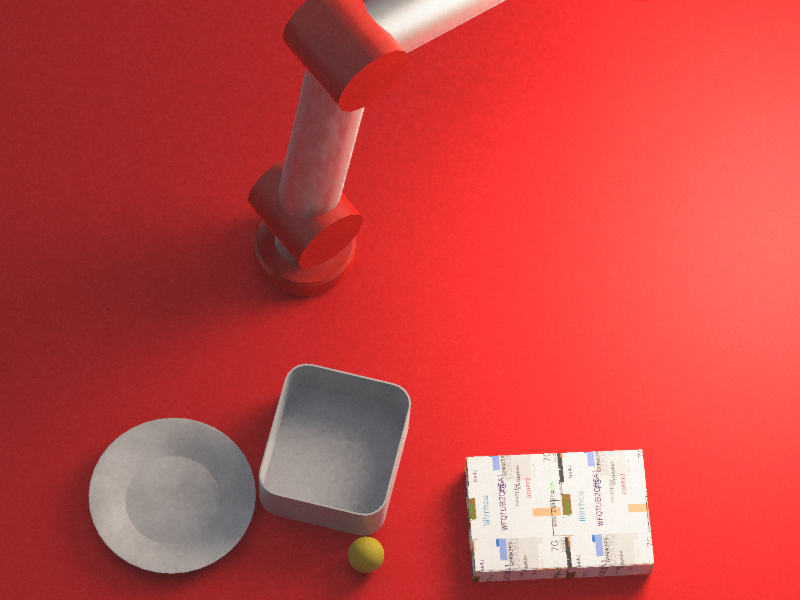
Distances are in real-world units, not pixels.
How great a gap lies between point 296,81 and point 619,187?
0.44 meters

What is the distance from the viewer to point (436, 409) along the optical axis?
11.488ft

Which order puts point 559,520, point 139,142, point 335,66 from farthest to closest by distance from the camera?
point 139,142
point 559,520
point 335,66

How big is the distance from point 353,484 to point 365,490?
1.6 centimetres

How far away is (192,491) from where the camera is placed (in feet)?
11.28

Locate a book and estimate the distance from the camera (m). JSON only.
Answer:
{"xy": [558, 515], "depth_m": 3.411}

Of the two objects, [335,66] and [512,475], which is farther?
[512,475]

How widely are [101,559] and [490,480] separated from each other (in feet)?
1.55

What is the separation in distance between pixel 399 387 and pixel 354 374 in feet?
0.18

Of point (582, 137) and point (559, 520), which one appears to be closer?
point (559, 520)

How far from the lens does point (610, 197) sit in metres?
3.63

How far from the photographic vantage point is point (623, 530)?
3.41m

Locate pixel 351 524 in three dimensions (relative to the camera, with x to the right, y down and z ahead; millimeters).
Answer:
(-57, 266, 3402)

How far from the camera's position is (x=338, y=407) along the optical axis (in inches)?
137.57

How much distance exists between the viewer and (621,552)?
3.39m

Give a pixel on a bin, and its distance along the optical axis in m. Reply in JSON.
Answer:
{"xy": [334, 449], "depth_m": 3.471}

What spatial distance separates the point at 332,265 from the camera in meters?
3.54

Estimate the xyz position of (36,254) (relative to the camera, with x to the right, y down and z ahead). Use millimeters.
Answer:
(-452, -57, 3570)

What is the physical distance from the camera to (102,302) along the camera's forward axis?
3.54 m
